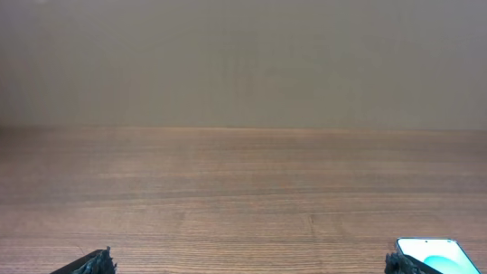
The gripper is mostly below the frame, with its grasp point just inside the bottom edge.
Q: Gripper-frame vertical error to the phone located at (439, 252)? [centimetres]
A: 15.7 down
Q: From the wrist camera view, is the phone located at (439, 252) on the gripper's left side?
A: No.
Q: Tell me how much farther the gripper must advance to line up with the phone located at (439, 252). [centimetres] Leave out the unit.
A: 17.5
